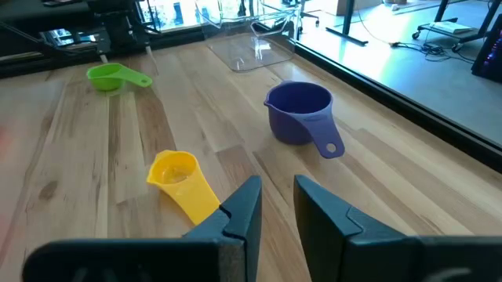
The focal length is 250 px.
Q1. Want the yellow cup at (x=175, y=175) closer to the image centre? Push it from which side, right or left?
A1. Left.

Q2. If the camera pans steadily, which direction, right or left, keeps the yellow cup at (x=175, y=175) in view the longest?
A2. Left.

